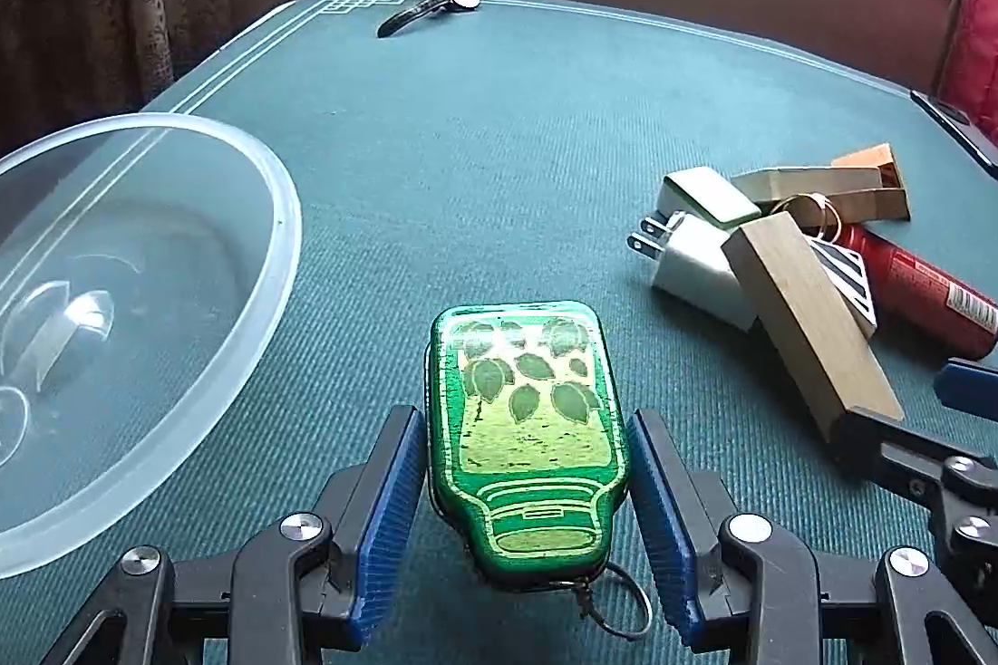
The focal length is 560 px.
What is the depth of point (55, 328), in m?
0.163
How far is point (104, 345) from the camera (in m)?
0.162
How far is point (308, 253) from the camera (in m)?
0.212
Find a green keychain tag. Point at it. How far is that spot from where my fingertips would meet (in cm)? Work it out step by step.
Where the fingertips would meet: pixel (519, 417), depth ≈ 13.1 cm
Green keychain tag: pixel (528, 438), depth ≈ 10.5 cm
Forward = object depth - fingertip depth = 10.5 - 13.1 = -2.6 cm
Right of the fingertips ≈ 0.2 cm
Down from the fingertips ≈ -0.2 cm
Distance = √(forward² + right² + down²) = √((-2.6)² + 0.2² + (-0.2)²) = 2.6 cm
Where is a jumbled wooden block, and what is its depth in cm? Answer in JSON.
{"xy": [804, 316], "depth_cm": 16.1}
